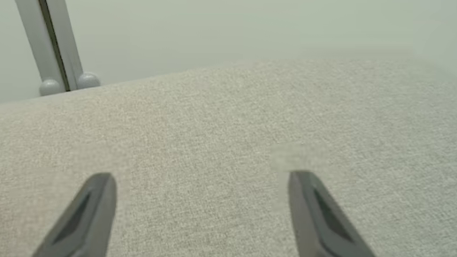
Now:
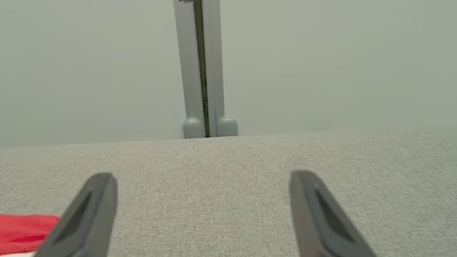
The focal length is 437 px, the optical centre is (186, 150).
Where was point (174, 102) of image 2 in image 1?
[23, 63]
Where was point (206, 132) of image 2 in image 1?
[66, 92]
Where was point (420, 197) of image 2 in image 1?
[245, 123]
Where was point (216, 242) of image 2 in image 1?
[21, 208]
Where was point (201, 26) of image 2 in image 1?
out of view
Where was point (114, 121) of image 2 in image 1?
out of view
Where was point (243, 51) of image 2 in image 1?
out of view
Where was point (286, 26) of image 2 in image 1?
out of view
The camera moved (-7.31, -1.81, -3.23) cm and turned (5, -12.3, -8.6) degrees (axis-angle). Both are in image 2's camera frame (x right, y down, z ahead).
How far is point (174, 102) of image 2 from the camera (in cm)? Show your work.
In image 1: (23, 63)
Lens distortion: small
Without the rotation = (23, 63) rotated by (-5, 12.3, 8.6) degrees = (136, 90)
Parallax in x = 136 - 174 = -38 px
Pixels from centre = 136 - 186 = -50 px
Depth = (focal length · move right - pixels from centre · move ahead) / parallax = (437 · (-7.31) - (-50) · (-3.23)) / (-38) = (-3194.47 - 161.5) / (-38) = -3355.97 / (-38) = 88.3 cm
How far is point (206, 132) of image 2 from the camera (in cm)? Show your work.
In image 1: (66, 92)
Lens distortion: small
Without the rotation = (66, 92) rotated by (-5, 12.3, 8.6) degrees = (170, 122)
Parallax in x = 170 - 206 = -36 px
Pixels from centre = 170 - 186 = -16 px
Depth = (focal length · move right - pixels from centre · move ahead) / parallax = (437 · (-7.31) - (-16) · (-3.23)) / (-36) = (-3194.47 - 51.68) / (-36) = -3246.15 / (-36) = 90.2 cm
